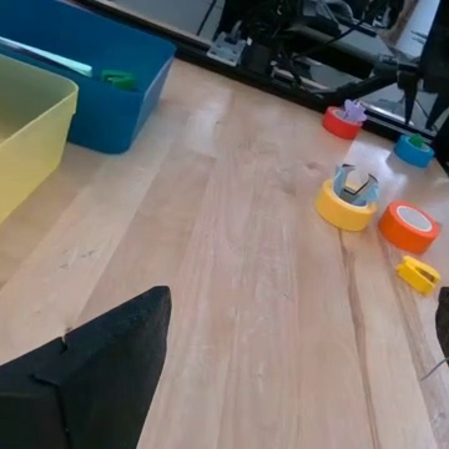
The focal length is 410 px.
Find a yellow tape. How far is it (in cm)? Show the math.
Location: (347, 216)
Edges: (319, 195), (368, 222)
Apparent span = √((368 − 319)² + (222 − 195)²) = 56 px
Real span ≈ 5.8 cm
Distance from the camera = focal length × real span ÷ apparent span = 410 × 5.8 ÷ 56 = 42.5 cm
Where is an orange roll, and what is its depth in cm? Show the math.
Location: (407, 226)
Edges: (385, 212), (430, 242)
Apparent span = √((430 − 385)² + (242 − 212)²) = 54 px
Real span ≈ 5.7 cm
Distance from the camera = focal length × real span ÷ apparent span = 410 × 5.7 ÷ 54 = 43.3 cm
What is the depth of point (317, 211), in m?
0.429
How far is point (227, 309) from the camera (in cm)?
28.1
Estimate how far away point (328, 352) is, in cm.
28.2
